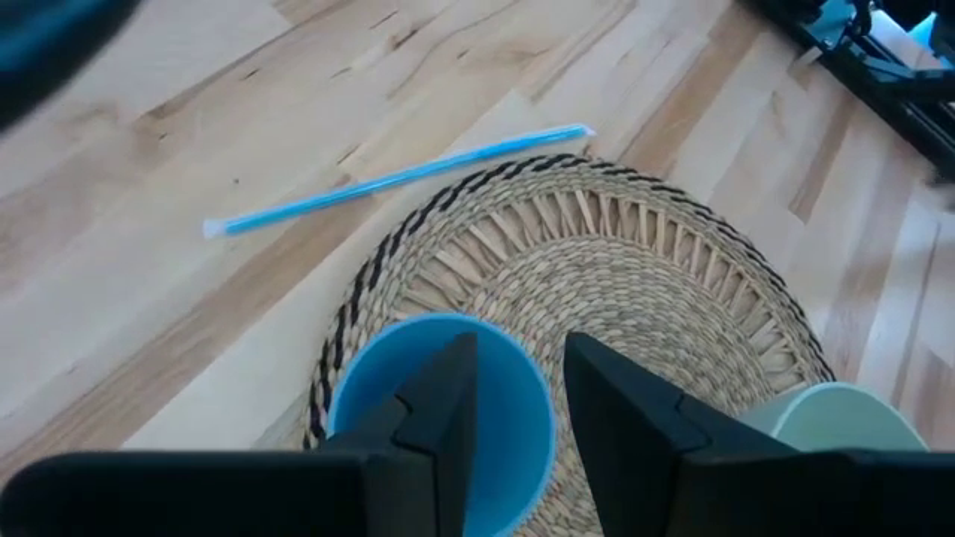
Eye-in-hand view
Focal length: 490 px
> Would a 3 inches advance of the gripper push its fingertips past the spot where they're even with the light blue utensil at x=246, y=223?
no
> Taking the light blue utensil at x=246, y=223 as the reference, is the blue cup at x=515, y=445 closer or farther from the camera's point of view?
closer
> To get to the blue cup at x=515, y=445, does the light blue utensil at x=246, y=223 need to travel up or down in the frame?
down
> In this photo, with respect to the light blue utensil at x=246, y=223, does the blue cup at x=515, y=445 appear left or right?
right
